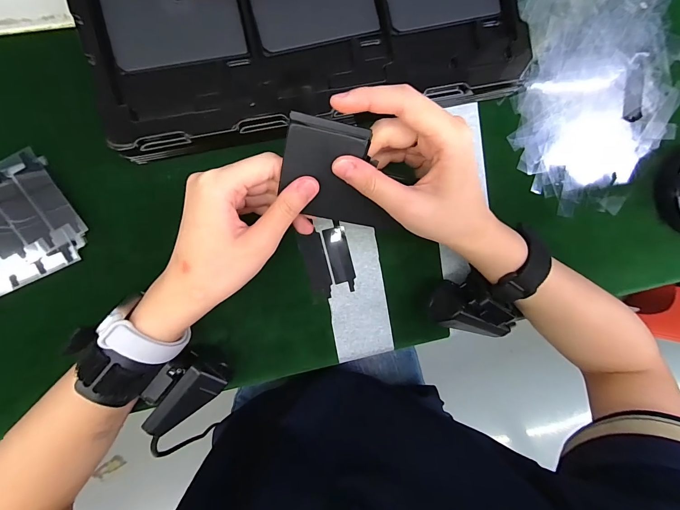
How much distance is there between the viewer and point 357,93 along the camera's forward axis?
6.98 inches

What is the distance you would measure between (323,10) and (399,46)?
0.06 metres

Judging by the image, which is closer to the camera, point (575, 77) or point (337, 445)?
point (575, 77)

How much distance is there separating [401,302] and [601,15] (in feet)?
1.04

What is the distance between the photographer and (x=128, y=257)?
0.887 ft

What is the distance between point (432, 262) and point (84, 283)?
0.29 metres

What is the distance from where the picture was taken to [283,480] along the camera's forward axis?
1.071 feet

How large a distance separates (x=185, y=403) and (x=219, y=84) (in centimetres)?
23.3

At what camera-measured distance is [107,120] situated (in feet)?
0.74

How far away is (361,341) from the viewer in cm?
29.8

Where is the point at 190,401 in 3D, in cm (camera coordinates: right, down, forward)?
(-11.0, 10.8, 24.3)

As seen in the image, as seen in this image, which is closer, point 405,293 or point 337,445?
point 405,293

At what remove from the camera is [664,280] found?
1.066 ft

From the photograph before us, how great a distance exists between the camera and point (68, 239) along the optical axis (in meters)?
0.26

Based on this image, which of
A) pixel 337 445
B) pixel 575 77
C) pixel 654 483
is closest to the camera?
pixel 654 483

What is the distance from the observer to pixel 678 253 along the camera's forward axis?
1.102 feet

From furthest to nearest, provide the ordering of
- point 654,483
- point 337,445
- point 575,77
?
1. point 337,445
2. point 575,77
3. point 654,483

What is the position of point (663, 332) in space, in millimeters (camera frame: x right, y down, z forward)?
(988, 236, 1007)

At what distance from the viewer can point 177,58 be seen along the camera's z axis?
23.5 centimetres

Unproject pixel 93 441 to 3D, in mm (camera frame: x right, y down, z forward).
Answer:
(-176, 133, 235)

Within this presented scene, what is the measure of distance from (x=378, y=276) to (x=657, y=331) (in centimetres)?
120.9

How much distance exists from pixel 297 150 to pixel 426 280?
0.548 feet

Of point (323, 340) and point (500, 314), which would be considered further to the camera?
point (323, 340)
